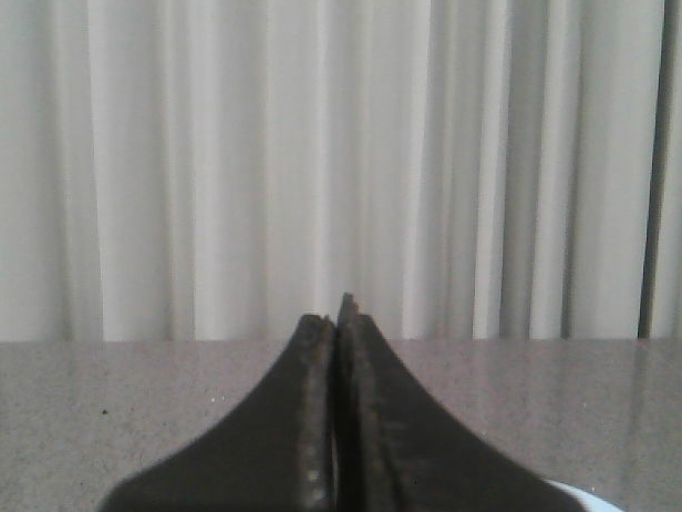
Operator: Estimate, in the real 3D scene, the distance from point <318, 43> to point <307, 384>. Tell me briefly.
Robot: The distance from point <318, 43> to point <307, 384> is 70.9cm.
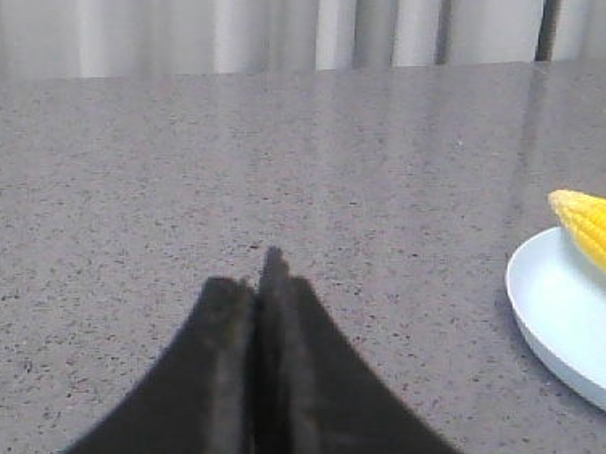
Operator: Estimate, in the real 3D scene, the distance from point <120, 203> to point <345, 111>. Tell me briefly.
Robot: The distance from point <120, 203> to point <345, 111> is 25.1cm.
